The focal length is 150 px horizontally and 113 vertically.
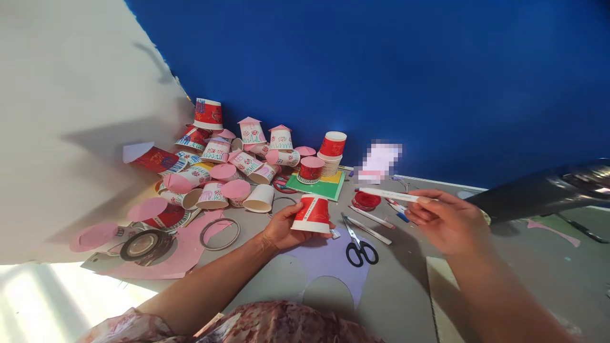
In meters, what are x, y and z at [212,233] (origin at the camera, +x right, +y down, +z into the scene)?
(-0.198, 0.184, 0.346)

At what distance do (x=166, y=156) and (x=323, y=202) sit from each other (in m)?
0.37

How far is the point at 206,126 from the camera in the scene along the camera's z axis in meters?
0.40

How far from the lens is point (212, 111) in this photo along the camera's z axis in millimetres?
379

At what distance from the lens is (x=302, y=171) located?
0.42 m

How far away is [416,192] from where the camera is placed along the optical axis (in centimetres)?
23.4

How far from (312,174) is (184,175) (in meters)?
0.30

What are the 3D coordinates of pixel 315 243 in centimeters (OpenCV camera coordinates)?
(3.6, 20.7, 33.7)

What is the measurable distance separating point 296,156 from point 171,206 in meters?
0.33

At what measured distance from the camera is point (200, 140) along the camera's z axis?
408 mm

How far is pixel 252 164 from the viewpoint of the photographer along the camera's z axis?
1.326 feet

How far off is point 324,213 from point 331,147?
0.22 meters

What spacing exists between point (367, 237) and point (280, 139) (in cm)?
37.8

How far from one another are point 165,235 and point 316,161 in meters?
0.40

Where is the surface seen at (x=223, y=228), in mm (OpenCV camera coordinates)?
(-179, 171, 356)

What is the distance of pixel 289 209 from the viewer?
282mm

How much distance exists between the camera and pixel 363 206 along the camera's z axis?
0.39m

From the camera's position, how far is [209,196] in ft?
1.15
